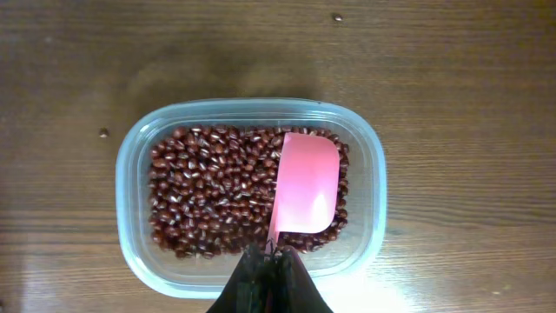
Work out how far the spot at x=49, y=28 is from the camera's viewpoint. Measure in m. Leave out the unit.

0.22

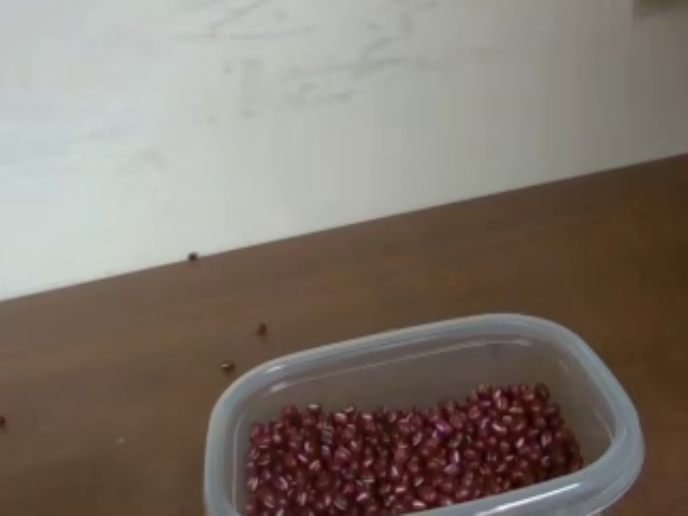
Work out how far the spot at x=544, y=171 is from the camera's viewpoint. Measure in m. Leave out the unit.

0.64

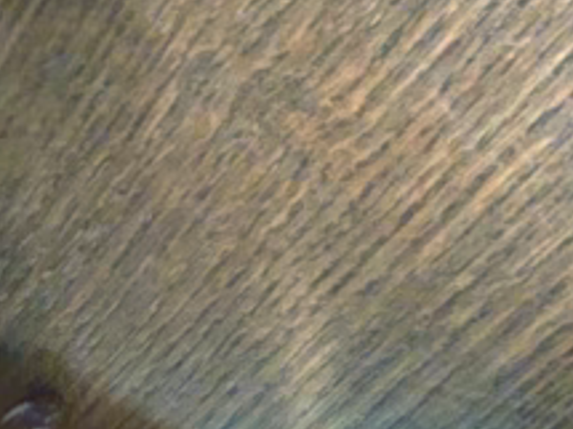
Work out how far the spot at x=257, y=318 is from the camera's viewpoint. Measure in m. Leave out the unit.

0.10

